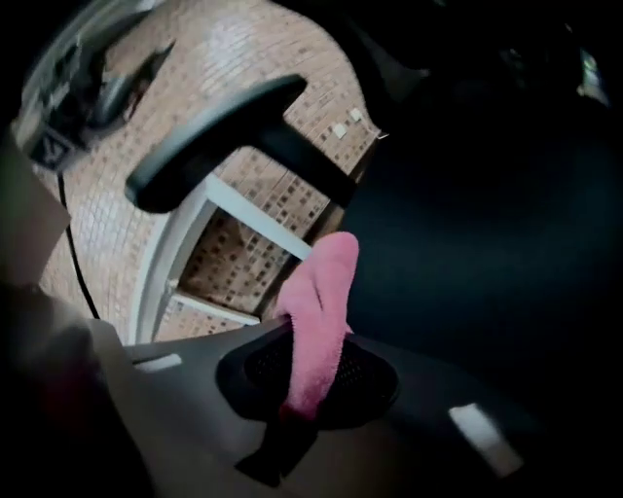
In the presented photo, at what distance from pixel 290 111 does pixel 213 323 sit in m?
1.627

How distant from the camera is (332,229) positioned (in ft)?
3.536

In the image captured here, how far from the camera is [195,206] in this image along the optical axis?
289mm

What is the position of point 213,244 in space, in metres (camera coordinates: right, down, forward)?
(-0.616, 0.011, 0.826)

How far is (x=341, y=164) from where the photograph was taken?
1.049 m

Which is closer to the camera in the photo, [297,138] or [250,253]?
[297,138]

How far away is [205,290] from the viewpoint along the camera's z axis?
87.7cm

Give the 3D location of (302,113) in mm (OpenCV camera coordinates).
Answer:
(-66, -860, 794)

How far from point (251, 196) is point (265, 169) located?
18.7 cm

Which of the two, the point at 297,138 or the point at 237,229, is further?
the point at 237,229

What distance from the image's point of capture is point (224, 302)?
96.4cm

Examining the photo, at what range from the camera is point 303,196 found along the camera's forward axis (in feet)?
3.285

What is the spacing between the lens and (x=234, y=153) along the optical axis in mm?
712

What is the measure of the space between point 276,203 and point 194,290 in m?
0.833

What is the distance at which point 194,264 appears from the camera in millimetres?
796

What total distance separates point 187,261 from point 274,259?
588mm

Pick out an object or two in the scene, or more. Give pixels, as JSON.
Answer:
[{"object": "cloth", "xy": [315, 332]}]

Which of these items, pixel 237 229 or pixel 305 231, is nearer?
pixel 237 229
